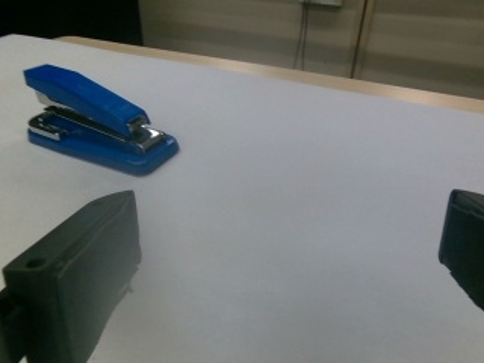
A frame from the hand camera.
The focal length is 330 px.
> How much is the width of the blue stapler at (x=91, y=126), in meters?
0.057 meters
